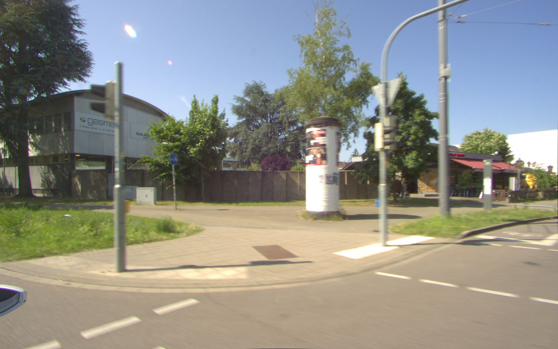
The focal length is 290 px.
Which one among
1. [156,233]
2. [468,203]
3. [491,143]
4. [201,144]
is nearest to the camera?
[156,233]

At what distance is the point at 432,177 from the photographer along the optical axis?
26771 millimetres

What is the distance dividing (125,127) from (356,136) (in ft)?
54.9

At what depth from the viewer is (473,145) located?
31.5 metres

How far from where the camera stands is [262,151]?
43.5 meters

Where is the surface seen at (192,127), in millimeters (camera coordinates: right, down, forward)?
(-5831, -3370, 19190)

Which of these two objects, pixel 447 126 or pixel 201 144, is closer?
pixel 447 126

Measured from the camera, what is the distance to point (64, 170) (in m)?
26.0

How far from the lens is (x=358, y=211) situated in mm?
15520

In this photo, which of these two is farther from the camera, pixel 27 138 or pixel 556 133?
pixel 556 133

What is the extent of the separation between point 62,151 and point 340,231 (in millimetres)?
26895

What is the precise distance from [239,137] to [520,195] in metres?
34.4

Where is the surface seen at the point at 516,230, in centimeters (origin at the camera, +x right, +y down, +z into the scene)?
(785, 162, 945)

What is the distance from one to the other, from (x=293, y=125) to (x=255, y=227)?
4275 cm

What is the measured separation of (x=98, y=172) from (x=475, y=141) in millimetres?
38250

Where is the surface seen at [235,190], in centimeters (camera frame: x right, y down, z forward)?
(-353, 84, 2284)

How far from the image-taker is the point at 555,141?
144 ft

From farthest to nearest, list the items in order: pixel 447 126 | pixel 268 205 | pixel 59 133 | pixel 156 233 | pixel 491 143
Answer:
pixel 491 143 > pixel 59 133 > pixel 268 205 > pixel 447 126 > pixel 156 233

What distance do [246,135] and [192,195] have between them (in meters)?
23.5

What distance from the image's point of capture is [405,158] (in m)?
18.3

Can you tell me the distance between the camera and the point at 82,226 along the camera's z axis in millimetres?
7096

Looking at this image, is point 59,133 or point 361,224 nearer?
point 361,224

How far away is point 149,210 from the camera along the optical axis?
14.3 meters
